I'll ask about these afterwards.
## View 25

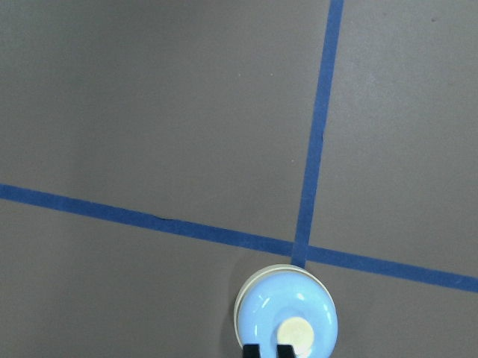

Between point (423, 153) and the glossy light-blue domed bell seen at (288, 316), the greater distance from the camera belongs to point (423, 153).
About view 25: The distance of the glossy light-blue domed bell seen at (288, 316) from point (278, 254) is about 4.9 centimetres.
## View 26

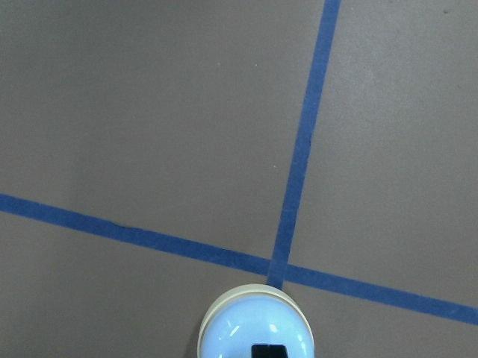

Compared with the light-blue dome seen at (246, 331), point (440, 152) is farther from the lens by 4.6 centimetres.
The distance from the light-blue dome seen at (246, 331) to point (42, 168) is 15.2 centimetres.
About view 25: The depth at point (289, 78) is 25.1 centimetres.
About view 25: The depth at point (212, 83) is 24.9 centimetres.
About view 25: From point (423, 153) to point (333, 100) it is 7.3 centimetres.
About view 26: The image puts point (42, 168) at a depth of 20.7 centimetres.
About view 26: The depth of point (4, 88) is 21.0 centimetres.
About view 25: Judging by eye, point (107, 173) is 24.0 centimetres from the camera.
